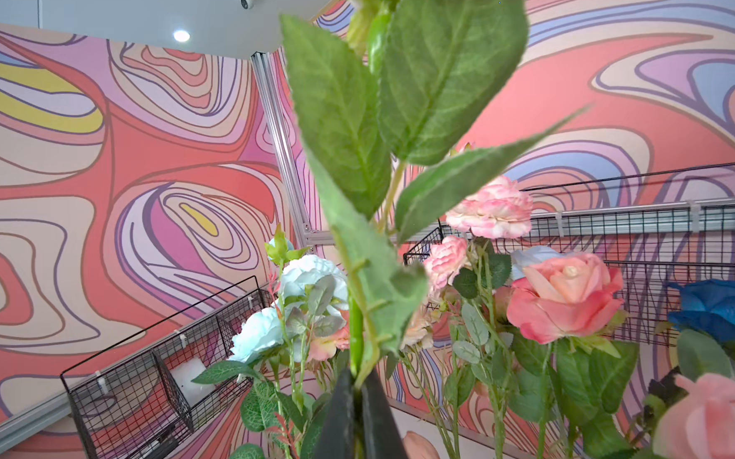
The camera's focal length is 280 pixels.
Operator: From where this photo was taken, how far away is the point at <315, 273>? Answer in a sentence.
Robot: The depth is 25.8 cm.
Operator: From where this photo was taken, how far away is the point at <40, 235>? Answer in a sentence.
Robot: The depth is 42.8 cm.
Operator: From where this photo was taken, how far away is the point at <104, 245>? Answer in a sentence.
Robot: The depth is 48.8 cm.
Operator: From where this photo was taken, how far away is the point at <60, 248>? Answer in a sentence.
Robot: The depth is 44.4 cm.
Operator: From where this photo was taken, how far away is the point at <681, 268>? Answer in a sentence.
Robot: The depth is 40.7 cm.
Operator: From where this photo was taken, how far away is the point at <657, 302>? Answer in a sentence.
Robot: The depth is 43.5 cm.
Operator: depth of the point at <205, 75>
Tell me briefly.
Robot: Estimated at 64.3 cm.
